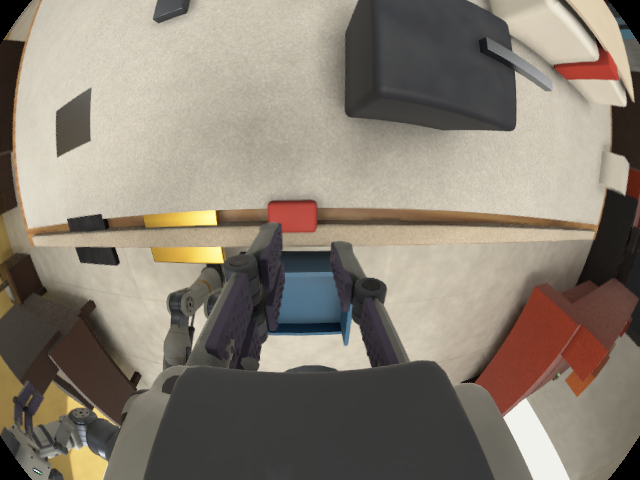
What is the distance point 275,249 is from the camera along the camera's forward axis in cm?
11.7

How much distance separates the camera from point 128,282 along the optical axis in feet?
3.725

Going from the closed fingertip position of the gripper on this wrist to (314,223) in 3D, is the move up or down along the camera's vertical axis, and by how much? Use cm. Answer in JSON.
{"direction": "up", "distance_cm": 3.6}

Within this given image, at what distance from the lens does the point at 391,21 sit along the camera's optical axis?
0.314 feet

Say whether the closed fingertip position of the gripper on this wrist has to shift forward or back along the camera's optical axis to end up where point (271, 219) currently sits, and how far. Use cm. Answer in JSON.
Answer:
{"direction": "forward", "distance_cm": 13.3}

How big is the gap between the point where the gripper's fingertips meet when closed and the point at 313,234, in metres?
0.150

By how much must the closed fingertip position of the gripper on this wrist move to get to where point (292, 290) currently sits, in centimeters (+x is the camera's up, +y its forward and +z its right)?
(-5.7, 19.1, -3.3)

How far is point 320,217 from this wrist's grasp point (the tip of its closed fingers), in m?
0.167

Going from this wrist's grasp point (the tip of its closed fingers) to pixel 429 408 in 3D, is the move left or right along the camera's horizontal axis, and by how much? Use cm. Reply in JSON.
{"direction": "right", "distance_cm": 1.8}

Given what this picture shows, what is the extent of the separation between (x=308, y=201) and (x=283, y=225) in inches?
1.63

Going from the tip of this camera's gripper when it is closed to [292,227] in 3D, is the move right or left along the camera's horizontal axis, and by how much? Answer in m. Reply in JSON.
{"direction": "left", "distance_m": 0.026}

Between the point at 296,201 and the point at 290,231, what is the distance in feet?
0.122

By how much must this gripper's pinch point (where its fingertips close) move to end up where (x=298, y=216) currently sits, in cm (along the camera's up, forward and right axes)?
(4.4, 13.3, -1.8)

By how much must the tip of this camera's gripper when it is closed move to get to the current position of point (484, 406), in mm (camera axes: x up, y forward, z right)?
(-17, -103, 41)

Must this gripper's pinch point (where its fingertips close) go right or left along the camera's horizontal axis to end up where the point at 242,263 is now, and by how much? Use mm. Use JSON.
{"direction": "left", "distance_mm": 24}

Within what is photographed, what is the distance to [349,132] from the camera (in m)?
0.240

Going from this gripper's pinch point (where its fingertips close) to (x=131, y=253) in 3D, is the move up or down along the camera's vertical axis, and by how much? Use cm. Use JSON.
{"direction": "down", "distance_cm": 6.7}

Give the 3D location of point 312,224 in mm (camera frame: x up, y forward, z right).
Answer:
(19, 270, -9)

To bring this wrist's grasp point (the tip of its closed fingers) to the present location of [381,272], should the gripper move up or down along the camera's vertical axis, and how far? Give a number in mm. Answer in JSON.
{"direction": "down", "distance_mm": 160}

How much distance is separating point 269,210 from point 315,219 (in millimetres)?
56
